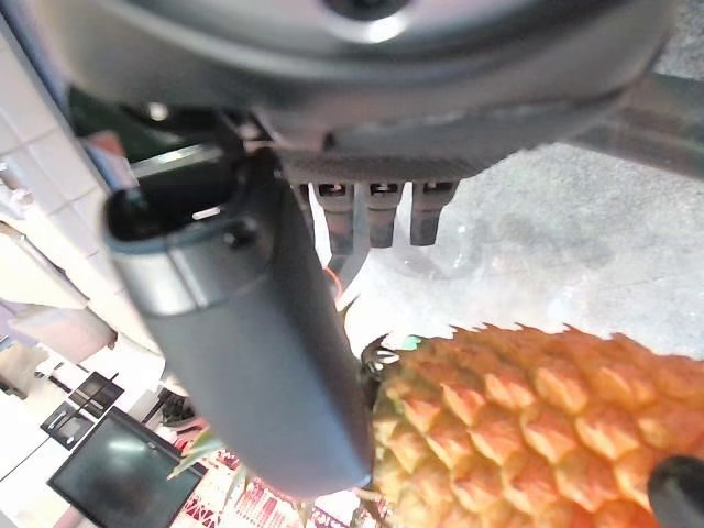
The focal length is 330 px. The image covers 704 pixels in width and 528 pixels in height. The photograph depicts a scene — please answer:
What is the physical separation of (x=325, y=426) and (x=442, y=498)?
0.071 meters

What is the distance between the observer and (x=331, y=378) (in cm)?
7.3

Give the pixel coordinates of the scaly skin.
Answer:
(528, 430)

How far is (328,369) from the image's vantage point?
7.2 cm

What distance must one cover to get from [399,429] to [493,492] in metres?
0.037

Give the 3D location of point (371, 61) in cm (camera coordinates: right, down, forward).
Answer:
(0.3, -2.8, 4.4)

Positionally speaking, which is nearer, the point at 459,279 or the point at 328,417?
the point at 328,417

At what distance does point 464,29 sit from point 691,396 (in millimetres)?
137

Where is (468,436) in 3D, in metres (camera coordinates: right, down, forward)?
(0.044, 0.060, 0.121)

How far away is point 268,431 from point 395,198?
97 mm

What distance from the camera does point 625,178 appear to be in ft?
1.707

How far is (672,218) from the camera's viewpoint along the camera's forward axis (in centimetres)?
52.8

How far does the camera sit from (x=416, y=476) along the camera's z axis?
0.121 m

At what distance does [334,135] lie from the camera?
0.185 feet

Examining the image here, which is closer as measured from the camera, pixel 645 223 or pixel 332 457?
pixel 332 457

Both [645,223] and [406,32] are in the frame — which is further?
[645,223]

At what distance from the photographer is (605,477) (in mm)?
102

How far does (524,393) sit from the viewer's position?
120mm
